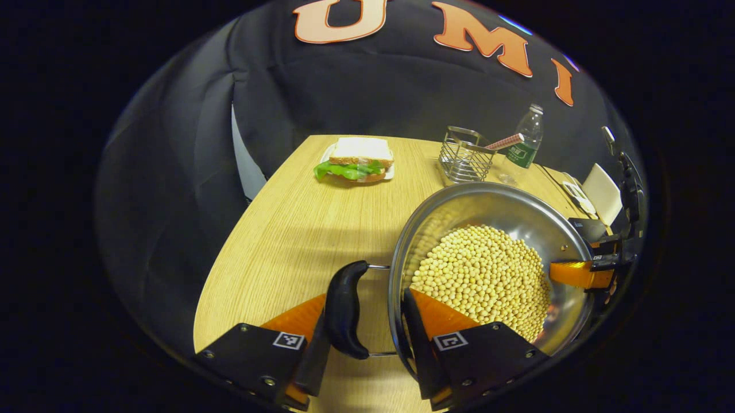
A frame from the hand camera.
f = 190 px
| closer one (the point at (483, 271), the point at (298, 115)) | The point at (483, 271) |
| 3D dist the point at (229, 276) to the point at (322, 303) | 6 inches |
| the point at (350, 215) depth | 10 inches |
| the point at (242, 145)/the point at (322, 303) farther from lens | The point at (242, 145) |
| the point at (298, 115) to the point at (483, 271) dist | 28 inches |
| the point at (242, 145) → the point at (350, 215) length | 23 inches |
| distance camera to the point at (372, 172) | 11 inches |
